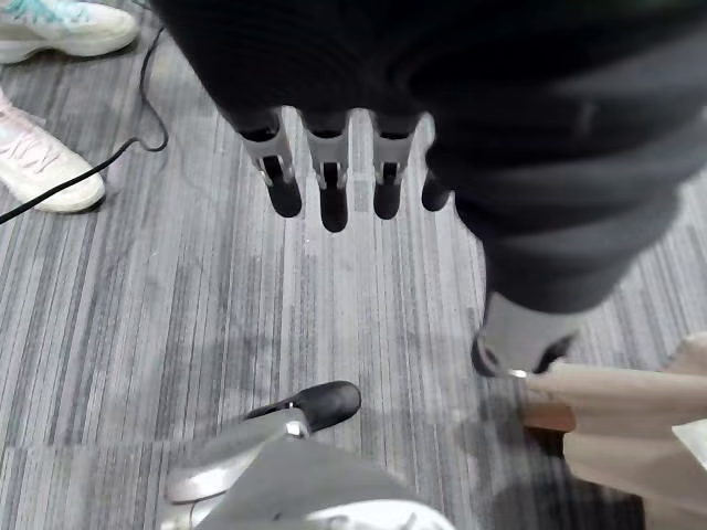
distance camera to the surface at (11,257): 54.2 cm
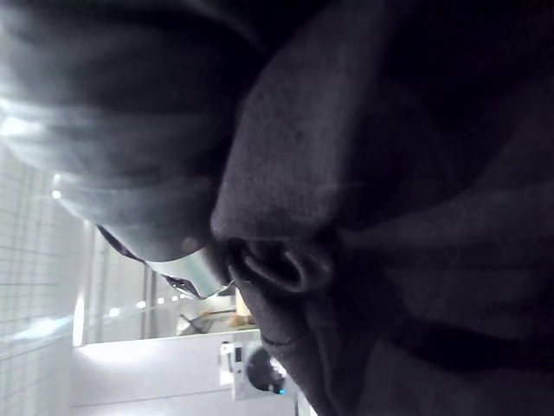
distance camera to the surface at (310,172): 7.0 cm
